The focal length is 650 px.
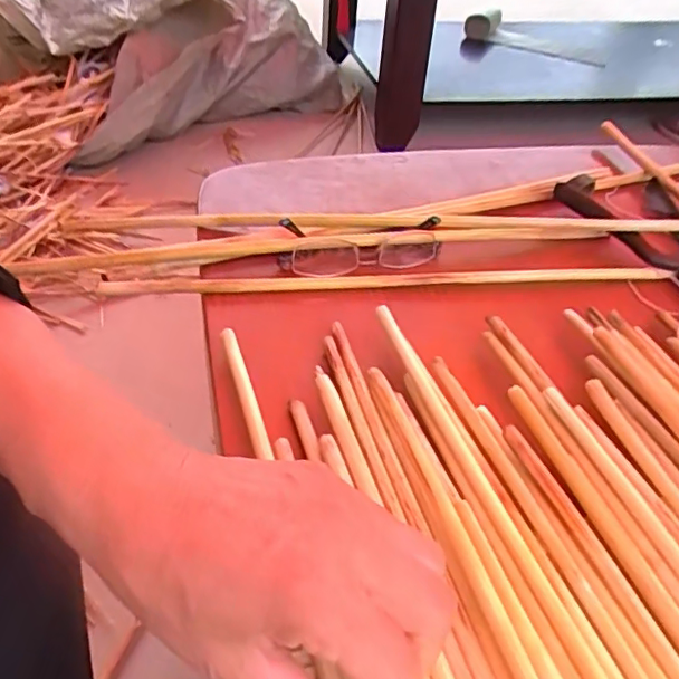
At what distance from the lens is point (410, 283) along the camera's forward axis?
1.620 feet

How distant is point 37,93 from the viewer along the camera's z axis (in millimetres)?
1323

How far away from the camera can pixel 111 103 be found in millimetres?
1292

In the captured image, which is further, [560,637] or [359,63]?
[359,63]

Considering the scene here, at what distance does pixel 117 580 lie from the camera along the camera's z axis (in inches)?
8.57

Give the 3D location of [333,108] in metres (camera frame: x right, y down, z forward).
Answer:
(-0.015, -0.570, 1.604)

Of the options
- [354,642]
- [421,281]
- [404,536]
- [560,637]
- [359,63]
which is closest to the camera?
[354,642]

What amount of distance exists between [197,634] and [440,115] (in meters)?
1.536

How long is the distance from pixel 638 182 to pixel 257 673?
59.1cm

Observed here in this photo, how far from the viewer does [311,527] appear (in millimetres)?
215

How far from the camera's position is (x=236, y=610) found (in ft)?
0.677

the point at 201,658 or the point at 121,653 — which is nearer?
the point at 201,658

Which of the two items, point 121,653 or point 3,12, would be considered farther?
point 3,12

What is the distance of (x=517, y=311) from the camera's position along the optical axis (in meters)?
0.496

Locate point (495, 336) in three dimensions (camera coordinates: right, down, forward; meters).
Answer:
(0.105, -0.002, 0.436)

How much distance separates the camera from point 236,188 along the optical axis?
580 millimetres

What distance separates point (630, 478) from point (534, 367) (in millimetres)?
91

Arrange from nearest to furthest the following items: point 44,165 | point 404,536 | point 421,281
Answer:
1. point 404,536
2. point 421,281
3. point 44,165

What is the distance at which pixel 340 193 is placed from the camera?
58.2 centimetres

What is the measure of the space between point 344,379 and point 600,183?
0.375 meters

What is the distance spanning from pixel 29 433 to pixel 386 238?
0.329m

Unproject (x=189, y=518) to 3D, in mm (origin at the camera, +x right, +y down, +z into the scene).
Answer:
(-51, 60, 219)

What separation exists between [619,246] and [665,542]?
310mm
